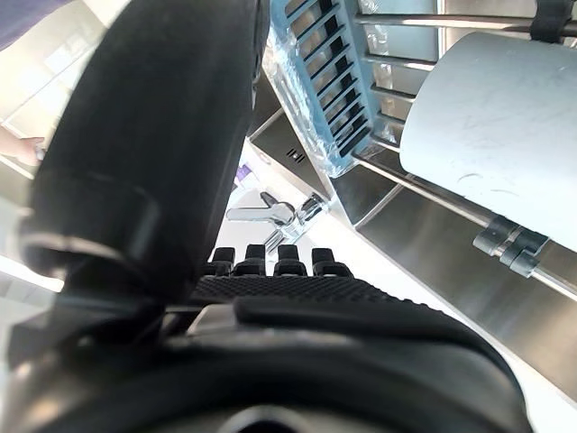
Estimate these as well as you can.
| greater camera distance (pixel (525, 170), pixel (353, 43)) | pixel (353, 43) |
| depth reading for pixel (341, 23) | 21 centimetres |
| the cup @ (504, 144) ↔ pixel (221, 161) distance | 12 centimetres |
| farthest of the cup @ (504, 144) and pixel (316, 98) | pixel (316, 98) |
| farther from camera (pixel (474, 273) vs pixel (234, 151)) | pixel (474, 273) |
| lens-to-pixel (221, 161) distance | 6 centimetres |
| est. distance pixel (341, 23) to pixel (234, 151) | 21 centimetres |
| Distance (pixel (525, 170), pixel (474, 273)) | 26 centimetres |
